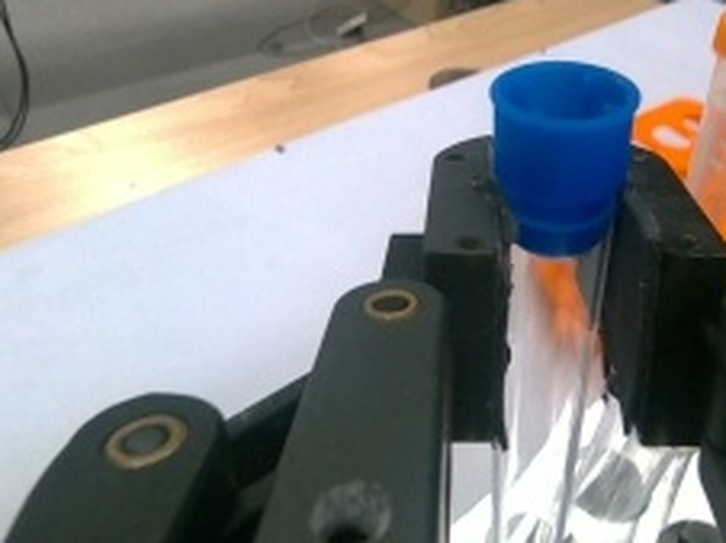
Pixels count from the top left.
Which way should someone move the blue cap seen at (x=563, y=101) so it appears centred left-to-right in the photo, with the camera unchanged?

left

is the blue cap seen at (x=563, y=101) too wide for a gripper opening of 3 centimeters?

no

